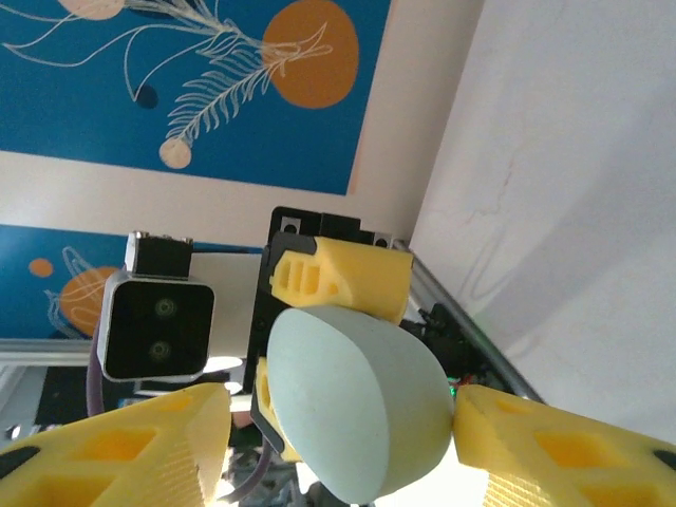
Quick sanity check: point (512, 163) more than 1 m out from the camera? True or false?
false

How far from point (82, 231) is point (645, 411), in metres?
Estimated: 0.800 m.

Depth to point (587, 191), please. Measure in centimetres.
Roughly 42.7 cm.

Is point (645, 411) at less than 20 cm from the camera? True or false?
false

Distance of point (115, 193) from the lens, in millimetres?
The depth is 688 mm.

